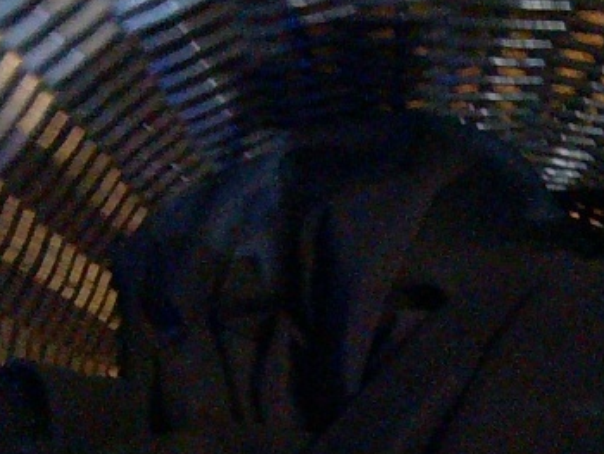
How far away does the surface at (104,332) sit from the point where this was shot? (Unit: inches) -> The distance from the camera to the surface at (104,332) is 10.1 inches.
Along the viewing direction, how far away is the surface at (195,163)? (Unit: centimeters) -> In camera coordinates, the surface at (195,163) has a depth of 27.1 centimeters.
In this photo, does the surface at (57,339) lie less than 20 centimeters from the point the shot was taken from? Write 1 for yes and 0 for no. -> 0
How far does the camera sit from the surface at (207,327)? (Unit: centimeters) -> The surface at (207,327) has a depth from the camera of 23.0 centimeters.
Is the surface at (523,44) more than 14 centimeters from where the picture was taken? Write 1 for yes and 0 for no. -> 1
